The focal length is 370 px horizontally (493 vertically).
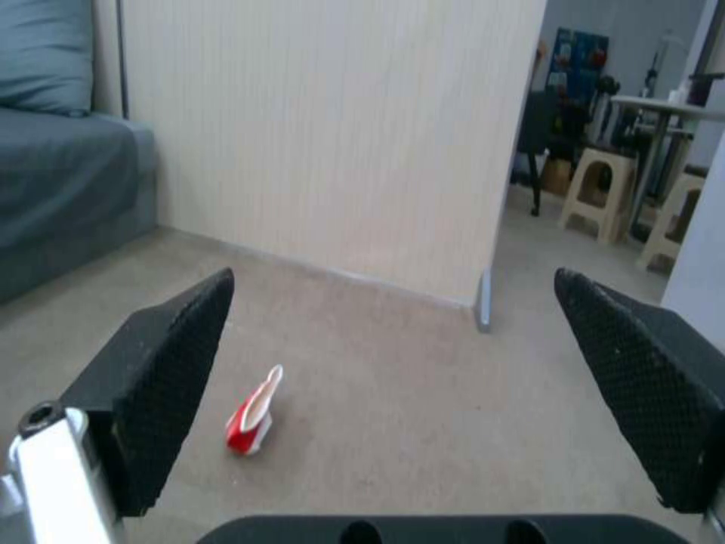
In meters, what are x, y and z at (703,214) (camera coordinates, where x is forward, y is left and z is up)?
(1.411, -1.306, 0.171)

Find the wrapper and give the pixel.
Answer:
(254, 422)

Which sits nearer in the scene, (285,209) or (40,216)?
(40,216)

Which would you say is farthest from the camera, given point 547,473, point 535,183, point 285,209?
point 535,183

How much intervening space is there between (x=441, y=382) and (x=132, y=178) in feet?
3.573

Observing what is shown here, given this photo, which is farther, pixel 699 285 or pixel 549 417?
pixel 699 285

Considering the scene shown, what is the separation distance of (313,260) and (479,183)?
2.030 feet

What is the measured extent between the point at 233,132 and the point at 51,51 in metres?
0.538

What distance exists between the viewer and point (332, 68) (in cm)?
118.7

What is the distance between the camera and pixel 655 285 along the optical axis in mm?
1919

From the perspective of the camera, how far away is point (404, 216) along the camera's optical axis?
1.282 metres

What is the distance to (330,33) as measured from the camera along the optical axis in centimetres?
115.9

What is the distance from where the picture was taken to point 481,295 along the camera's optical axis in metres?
1.256

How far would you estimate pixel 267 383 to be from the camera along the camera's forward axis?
2.350ft

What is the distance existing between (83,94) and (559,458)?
154.5 centimetres

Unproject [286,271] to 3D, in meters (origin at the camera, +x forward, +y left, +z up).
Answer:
(1.284, 0.269, 0.004)

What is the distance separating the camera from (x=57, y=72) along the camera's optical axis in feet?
3.650

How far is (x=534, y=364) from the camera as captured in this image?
3.529ft
